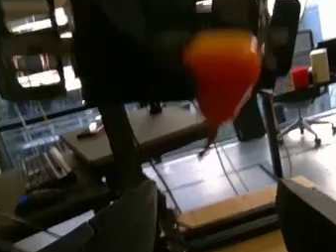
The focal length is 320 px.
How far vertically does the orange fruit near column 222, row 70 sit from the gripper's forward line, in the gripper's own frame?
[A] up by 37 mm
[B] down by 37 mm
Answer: A
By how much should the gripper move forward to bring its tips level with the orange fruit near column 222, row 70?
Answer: 18 mm.
